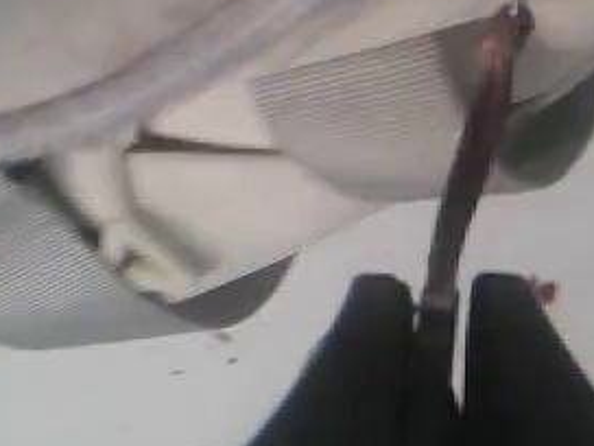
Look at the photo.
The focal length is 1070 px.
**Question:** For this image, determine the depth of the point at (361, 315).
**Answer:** 10.6 centimeters

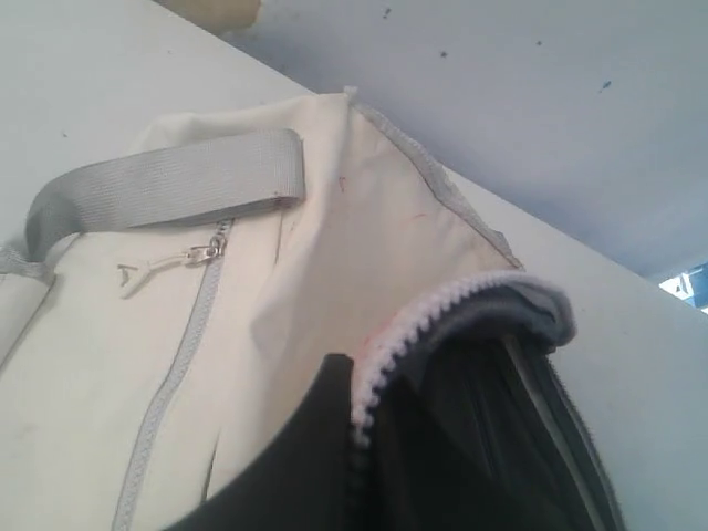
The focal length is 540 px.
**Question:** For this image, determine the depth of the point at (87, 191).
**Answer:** 33.5 centimeters

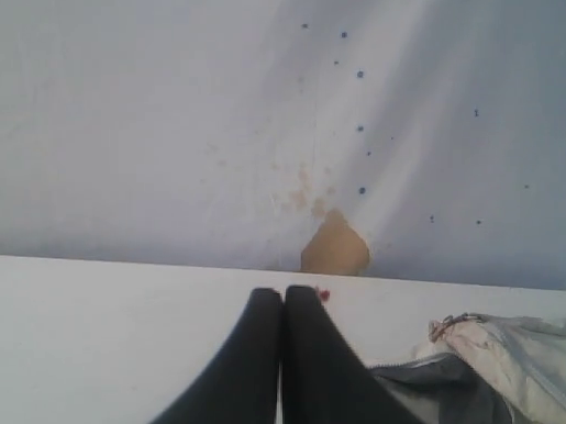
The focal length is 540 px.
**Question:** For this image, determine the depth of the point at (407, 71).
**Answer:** 78.4 centimeters

